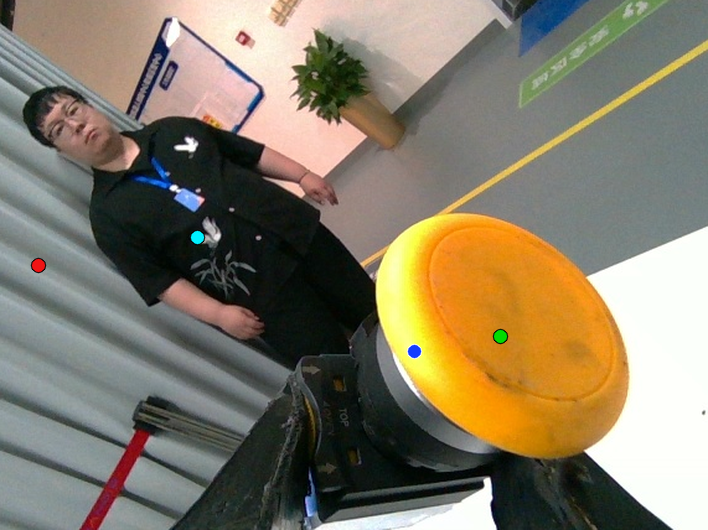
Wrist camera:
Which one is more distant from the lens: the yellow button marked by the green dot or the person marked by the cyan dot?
I think the person.
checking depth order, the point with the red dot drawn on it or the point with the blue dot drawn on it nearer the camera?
The point with the blue dot drawn on it is nearer the lens.
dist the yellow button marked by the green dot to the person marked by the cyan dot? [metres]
It's about 1.27 metres.
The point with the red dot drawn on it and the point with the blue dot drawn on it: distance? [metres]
Close to 1.68 metres.
